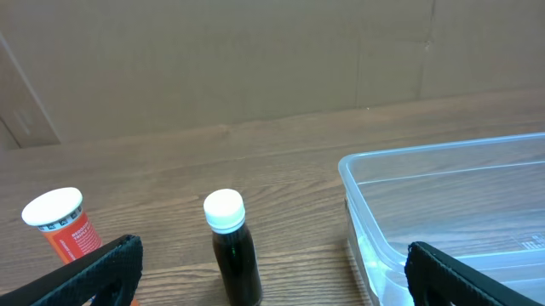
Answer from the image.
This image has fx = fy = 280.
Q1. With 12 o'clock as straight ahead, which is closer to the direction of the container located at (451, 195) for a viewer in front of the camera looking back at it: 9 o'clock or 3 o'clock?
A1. 9 o'clock

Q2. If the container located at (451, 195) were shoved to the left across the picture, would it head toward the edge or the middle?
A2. the middle

